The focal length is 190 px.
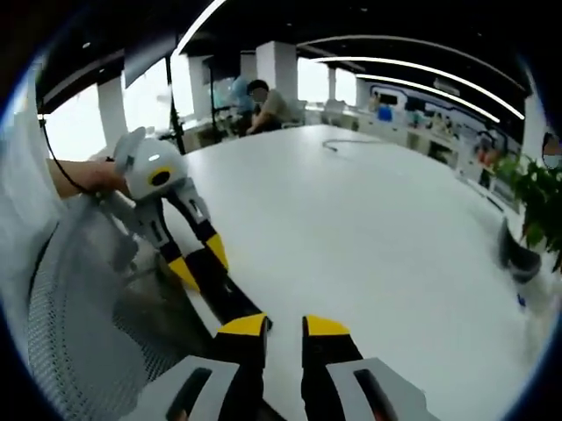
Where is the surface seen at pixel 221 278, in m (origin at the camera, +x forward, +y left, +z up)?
(0.212, 0.074, -0.064)

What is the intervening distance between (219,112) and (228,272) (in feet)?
7.075

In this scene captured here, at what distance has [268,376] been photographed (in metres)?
0.131

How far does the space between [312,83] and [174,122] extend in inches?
170.91

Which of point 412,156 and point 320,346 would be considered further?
point 412,156

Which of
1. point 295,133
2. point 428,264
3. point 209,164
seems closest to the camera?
point 428,264

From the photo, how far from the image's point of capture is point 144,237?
18.8 centimetres

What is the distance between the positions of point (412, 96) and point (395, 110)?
6.731 feet

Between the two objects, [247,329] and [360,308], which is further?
[360,308]

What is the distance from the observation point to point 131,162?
0.140 metres

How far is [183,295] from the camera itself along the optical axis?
0.663 feet

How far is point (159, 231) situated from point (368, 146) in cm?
86.4

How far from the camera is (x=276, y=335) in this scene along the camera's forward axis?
16.7 cm

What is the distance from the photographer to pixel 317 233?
28.7 centimetres

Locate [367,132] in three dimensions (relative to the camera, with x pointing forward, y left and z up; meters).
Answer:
(2.240, -1.232, 1.350)

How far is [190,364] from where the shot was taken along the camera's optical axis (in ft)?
0.166

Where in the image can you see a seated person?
(263, 105)

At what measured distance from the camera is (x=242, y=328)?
0.086 m
